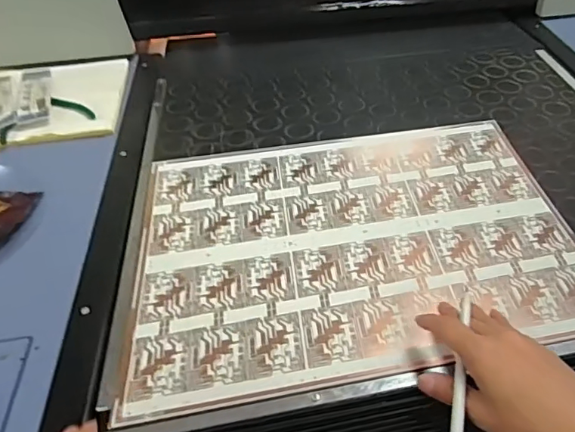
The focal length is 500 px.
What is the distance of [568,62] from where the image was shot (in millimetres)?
861

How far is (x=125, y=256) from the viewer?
0.599 meters

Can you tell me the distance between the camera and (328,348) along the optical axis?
1.540ft

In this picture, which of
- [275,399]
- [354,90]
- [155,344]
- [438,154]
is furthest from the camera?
[354,90]

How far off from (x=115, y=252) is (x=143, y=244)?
31 millimetres

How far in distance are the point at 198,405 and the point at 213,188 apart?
0.301m

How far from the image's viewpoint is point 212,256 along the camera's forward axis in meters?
0.583

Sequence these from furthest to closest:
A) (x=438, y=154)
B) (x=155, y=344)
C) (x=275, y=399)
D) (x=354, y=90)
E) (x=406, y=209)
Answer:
(x=354, y=90)
(x=438, y=154)
(x=406, y=209)
(x=155, y=344)
(x=275, y=399)

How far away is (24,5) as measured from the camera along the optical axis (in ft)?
3.137

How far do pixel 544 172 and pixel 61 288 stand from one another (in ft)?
1.943

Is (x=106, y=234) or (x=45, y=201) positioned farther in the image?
(x=45, y=201)

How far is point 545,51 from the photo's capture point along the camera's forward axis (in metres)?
0.879

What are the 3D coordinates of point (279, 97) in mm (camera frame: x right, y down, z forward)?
(-8, -192, 836)

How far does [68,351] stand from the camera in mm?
515

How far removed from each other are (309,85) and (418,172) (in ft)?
0.968

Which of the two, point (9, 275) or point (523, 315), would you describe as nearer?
point (523, 315)

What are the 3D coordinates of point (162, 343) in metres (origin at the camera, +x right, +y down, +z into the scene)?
(-0.116, 0.123, 0.503)

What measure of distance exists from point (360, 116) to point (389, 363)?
0.439 m

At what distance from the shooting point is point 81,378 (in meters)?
0.489

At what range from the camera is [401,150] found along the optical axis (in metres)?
0.686

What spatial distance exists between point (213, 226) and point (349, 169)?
193 millimetres

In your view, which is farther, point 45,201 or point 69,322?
point 45,201

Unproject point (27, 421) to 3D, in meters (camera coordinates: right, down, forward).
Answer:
(-0.217, 0.176, 0.464)
